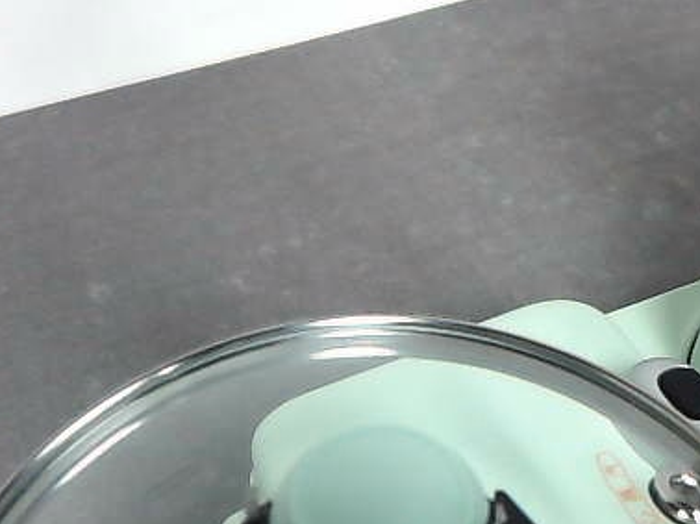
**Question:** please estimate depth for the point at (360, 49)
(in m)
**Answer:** 0.667 m

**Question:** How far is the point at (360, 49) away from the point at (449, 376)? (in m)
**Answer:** 0.516 m

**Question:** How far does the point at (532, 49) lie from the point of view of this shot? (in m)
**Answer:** 0.658 m

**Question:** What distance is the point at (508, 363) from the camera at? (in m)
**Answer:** 0.187 m

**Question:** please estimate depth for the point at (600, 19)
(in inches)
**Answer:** 26.9 in

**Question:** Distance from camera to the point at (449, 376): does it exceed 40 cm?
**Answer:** no

